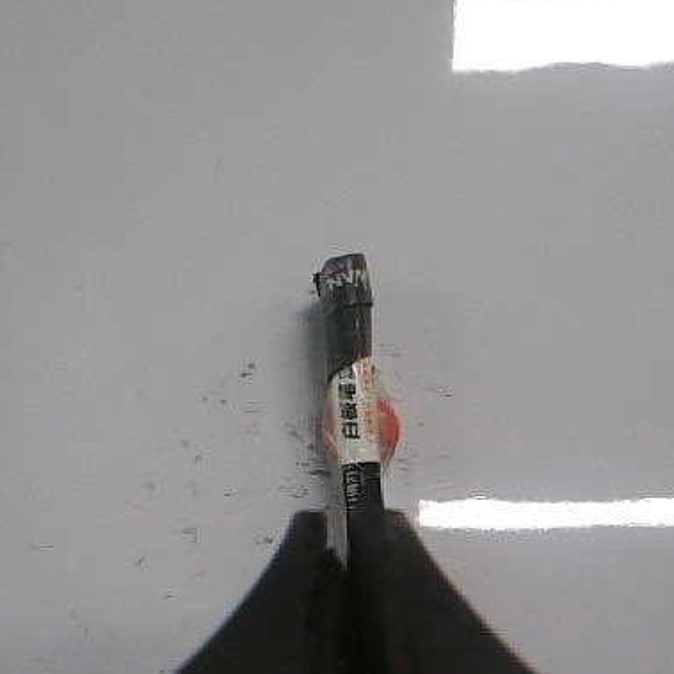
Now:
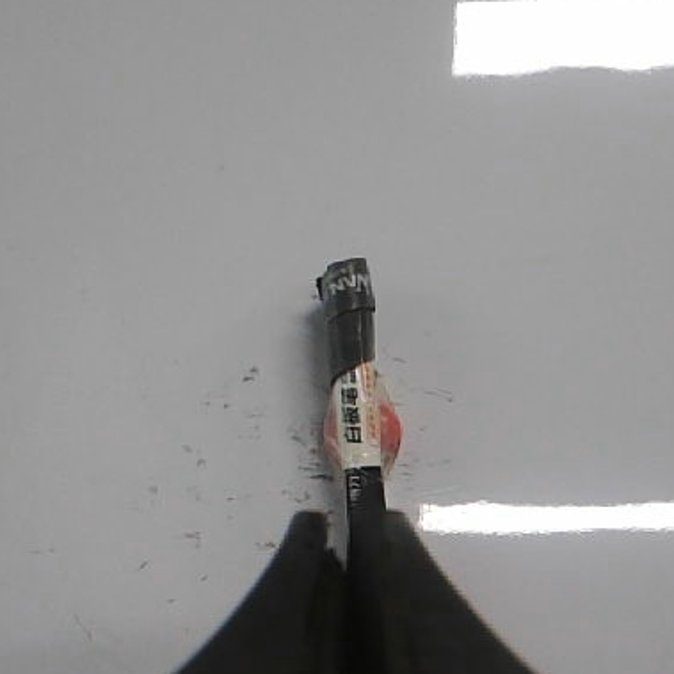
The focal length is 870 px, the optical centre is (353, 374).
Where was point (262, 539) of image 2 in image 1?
[259, 534]
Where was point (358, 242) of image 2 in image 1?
[356, 237]
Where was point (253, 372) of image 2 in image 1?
[250, 368]
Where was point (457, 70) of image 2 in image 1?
[457, 65]
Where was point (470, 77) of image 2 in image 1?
[469, 72]
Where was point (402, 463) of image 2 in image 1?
[400, 458]
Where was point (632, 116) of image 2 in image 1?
[631, 112]
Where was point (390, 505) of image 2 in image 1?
[388, 503]
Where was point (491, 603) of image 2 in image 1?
[489, 599]
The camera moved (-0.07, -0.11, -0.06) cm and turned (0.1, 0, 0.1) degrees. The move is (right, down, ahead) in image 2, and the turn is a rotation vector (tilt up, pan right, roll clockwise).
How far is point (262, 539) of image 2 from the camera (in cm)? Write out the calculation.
Same point in image 1: (259, 534)
Lens distortion: small
Corrected for the turn = (259, 534) rotated by (-0.1, 0, -0.1) degrees = (259, 536)
Shift in x = 259 - 262 = -3 px, too small to triangulate
Depth ≈ 33.5 cm
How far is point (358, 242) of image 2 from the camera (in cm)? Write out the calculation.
Same point in image 1: (356, 237)
Lens distortion: small
Corrected for the turn = (356, 237) rotated by (-0.1, 0, -0.1) degrees = (356, 239)
Shift in y = 239 - 242 = -3 px, too small to triangulate
Depth ≈ 36.0 cm
